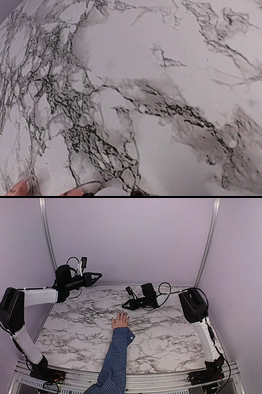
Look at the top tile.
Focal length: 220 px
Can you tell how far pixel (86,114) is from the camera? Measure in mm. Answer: 177 mm.
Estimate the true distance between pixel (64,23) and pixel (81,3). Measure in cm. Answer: 4 cm.
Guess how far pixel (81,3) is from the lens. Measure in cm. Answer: 28 cm.
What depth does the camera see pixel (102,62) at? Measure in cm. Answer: 20 cm.
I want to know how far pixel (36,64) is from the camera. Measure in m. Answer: 0.26 m.
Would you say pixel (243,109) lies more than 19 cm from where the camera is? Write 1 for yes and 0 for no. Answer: 0
